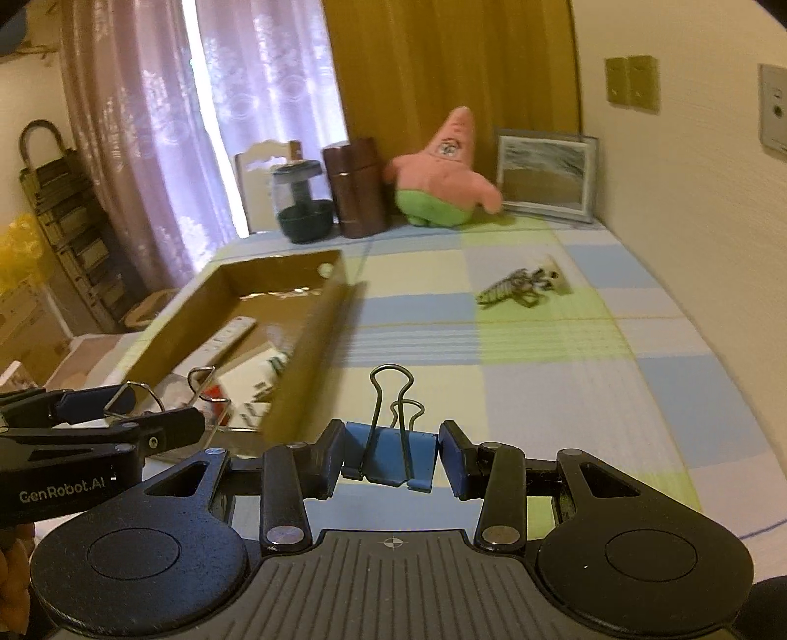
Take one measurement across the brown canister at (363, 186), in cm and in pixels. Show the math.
True span: about 9.9 cm
Edge pixels: (332, 195), (382, 182)
Span in pixels = sqrt((382 - 332)^2 + (195 - 182)^2) = 52 px
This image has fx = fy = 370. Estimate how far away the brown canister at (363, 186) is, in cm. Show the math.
Depth = focal length * true span / span in pixels = 370 * 9.9 / 52 = 70.4 cm
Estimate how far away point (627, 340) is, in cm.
35.7
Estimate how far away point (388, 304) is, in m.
0.494
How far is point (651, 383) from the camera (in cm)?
30.2
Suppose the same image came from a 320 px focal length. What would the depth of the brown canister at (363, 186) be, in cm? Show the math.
Depth = focal length * true span / span in pixels = 320 * 9.9 / 52 = 60.9 cm
